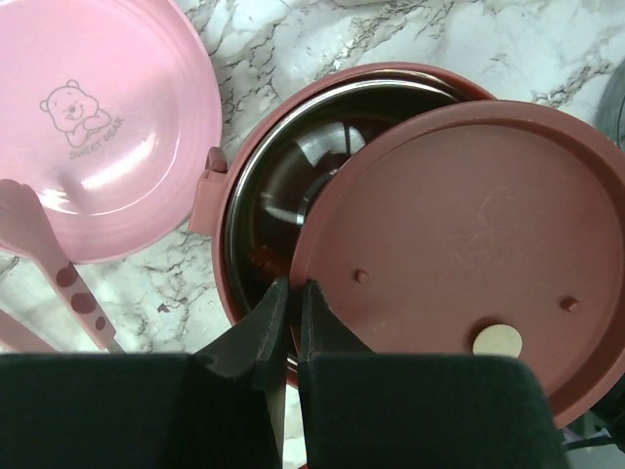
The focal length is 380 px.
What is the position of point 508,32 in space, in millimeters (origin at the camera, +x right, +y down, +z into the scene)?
(157, -169, 309)

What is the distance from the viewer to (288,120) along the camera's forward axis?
5.68 inches

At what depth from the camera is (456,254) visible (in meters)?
0.152

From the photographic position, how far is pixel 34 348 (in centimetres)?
28.6

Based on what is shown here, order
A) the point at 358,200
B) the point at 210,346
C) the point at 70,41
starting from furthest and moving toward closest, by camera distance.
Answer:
the point at 70,41 → the point at 358,200 → the point at 210,346

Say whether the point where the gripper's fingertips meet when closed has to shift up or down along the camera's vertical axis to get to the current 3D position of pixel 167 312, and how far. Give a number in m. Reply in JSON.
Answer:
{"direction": "down", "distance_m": 0.041}

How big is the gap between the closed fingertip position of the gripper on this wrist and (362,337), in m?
0.035

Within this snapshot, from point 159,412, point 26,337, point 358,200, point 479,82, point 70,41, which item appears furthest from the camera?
point 479,82

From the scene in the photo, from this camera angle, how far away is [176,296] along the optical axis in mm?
310

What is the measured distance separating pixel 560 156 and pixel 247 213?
122 millimetres

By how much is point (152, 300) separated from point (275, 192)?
0.661 ft

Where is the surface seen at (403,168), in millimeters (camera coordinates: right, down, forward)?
(33, -26, 142)

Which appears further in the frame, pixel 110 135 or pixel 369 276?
pixel 110 135

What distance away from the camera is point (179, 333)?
0.318 meters

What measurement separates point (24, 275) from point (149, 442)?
32.7 centimetres

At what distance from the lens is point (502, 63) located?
315 millimetres

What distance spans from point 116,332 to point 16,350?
0.215ft

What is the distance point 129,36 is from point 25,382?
0.286 m

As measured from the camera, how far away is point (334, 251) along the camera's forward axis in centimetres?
14.7

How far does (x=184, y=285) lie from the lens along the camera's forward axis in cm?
30.9

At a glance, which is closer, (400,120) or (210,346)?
(210,346)

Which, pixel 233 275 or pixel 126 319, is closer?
pixel 233 275

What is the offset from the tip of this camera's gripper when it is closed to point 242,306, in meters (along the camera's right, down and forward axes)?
(-0.022, 0.008, 0.004)

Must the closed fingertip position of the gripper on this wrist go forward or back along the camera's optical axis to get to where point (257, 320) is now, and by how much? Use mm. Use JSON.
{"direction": "back", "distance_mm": 49}

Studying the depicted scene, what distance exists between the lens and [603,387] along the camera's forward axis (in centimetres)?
15.9

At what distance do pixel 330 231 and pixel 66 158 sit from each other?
224 millimetres

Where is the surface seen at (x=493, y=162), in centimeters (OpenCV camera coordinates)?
(6.7, -2.9, 14.4)
